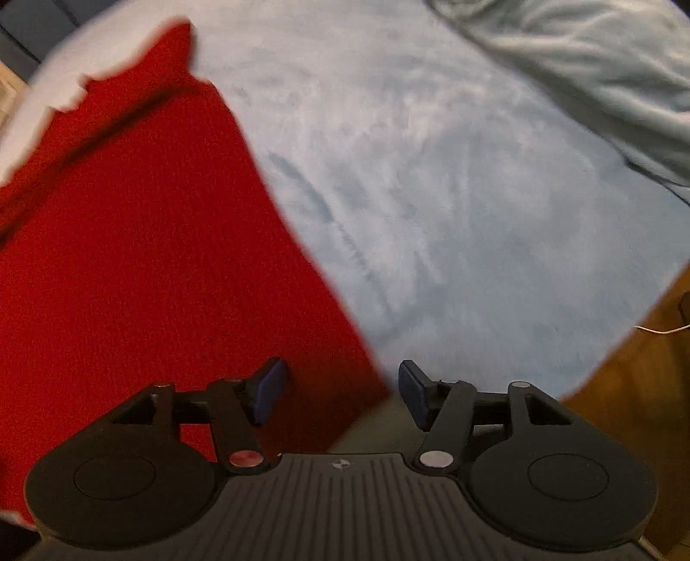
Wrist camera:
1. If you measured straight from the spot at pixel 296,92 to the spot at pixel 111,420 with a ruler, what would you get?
about 290mm
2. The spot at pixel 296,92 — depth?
about 257mm
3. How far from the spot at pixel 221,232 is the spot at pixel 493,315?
about 188mm
